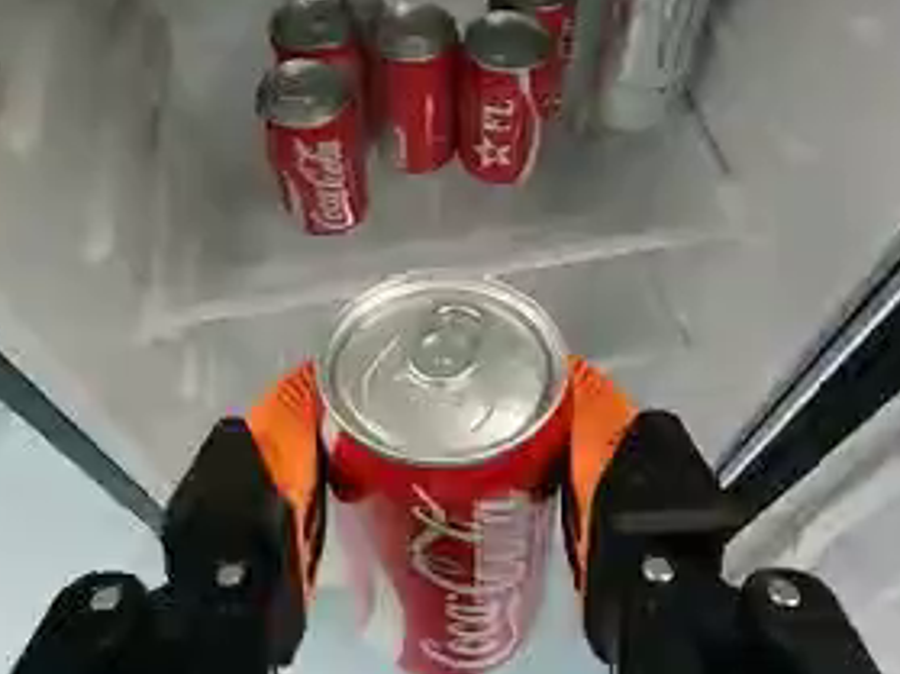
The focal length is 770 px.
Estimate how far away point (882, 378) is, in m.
0.400
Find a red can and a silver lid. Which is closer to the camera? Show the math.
Red can: at (511, 49), depth ≈ 42.7 cm
Silver lid: at (440, 369), depth ≈ 17.0 cm
Comparison: 17.0 < 42.7
Closer to the camera: silver lid
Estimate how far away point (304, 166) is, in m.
0.439
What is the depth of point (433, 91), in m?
0.442
